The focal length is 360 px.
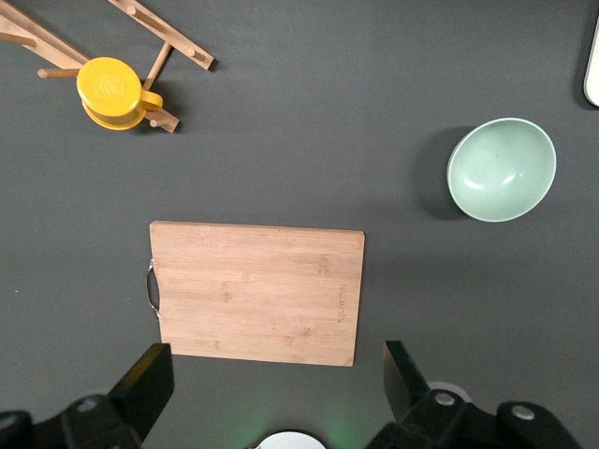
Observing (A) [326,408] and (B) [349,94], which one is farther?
(A) [326,408]

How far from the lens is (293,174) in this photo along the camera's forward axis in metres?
0.534

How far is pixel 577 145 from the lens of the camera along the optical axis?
0.498m

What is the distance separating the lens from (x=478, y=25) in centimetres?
46.2

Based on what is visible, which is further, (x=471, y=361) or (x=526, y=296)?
(x=471, y=361)

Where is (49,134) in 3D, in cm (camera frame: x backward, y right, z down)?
(-53.7, -37.8, -14.1)

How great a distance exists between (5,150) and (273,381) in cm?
57.0

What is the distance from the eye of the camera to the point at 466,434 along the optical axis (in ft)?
0.321

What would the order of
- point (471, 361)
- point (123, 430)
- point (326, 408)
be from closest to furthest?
1. point (123, 430)
2. point (471, 361)
3. point (326, 408)

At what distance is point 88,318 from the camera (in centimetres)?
63.1

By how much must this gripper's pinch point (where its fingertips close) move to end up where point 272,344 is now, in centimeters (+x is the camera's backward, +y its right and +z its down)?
(-44.4, -3.9, 13.3)

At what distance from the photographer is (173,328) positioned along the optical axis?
61.3 cm

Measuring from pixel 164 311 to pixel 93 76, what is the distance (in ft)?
1.215

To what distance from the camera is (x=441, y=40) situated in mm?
470

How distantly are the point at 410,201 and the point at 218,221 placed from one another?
0.958 feet

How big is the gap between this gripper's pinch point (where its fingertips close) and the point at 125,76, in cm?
39.6

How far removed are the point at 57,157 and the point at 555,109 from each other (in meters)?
0.719

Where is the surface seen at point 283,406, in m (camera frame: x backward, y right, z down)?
(-0.663, -0.035, 0.327)

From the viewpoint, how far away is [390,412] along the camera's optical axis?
2.144 feet

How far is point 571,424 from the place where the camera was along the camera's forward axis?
0.638 metres

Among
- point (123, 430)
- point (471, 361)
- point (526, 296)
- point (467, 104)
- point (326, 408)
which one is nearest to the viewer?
point (123, 430)

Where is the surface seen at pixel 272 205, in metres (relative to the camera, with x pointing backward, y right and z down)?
(-0.549, -0.045, -0.035)

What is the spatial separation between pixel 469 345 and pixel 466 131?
0.350 m

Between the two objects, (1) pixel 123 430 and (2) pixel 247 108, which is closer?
(1) pixel 123 430

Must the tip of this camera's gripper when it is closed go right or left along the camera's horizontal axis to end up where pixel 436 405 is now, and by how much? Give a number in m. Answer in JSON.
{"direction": "right", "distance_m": 0.048}

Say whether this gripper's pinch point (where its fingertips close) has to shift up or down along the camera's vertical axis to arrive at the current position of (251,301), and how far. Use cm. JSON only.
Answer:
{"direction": "down", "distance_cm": 5.6}

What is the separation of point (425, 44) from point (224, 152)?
12.23 inches
